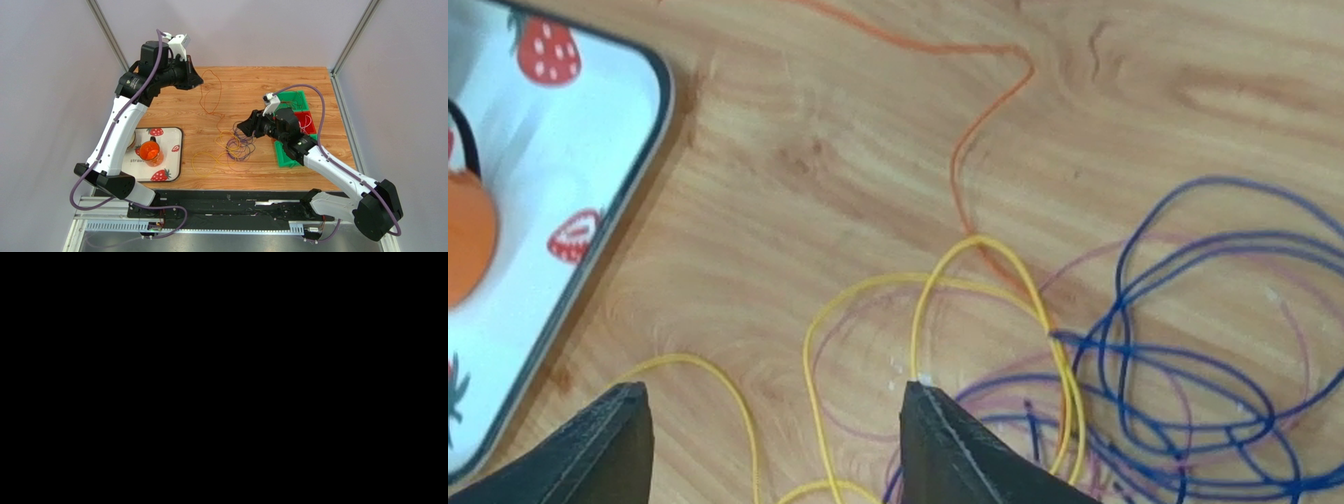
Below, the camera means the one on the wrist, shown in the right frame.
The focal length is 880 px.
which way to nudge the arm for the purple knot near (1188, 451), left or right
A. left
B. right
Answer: B
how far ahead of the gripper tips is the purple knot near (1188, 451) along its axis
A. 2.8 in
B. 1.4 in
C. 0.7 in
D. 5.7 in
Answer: A
